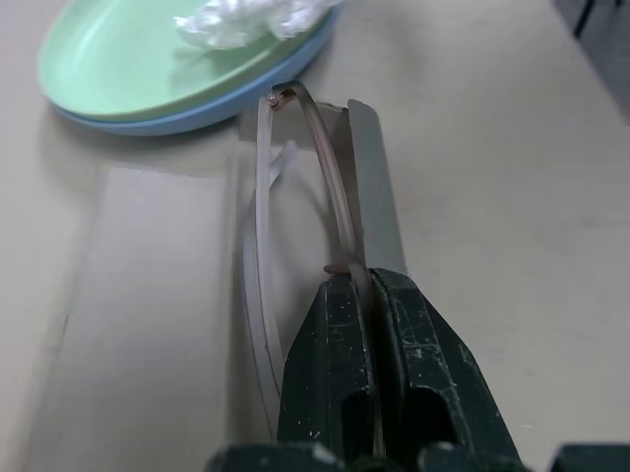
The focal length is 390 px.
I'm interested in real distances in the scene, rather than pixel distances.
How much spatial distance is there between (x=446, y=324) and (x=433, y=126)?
131 millimetres

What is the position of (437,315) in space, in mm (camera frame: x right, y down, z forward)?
(23, 15, 73)

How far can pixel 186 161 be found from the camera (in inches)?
7.73

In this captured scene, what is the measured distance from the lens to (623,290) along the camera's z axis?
0.135 meters

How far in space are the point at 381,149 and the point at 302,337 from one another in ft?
0.286

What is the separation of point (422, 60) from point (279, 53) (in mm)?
74

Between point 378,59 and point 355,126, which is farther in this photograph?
point 378,59

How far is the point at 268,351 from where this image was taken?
0.104 meters

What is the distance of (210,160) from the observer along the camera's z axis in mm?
193

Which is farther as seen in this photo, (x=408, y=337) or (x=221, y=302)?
(x=221, y=302)

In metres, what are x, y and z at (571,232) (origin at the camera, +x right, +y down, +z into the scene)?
(0.098, -0.002, 0.146)

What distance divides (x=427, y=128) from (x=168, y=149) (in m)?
0.132

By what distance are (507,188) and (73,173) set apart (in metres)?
0.221

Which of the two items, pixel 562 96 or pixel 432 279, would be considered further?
pixel 562 96

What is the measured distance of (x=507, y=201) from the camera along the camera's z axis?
0.156m

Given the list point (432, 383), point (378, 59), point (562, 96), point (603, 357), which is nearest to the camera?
point (432, 383)

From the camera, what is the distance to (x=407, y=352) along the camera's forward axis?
65 mm

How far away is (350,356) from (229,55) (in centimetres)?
19.3

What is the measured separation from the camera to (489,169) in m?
0.164

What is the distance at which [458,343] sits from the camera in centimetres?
6.8

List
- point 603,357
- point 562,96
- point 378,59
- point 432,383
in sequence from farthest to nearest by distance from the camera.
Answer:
1. point 378,59
2. point 562,96
3. point 603,357
4. point 432,383

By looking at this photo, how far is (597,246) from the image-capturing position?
143 mm

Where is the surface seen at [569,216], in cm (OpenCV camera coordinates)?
(9.9, -0.8, 14.9)
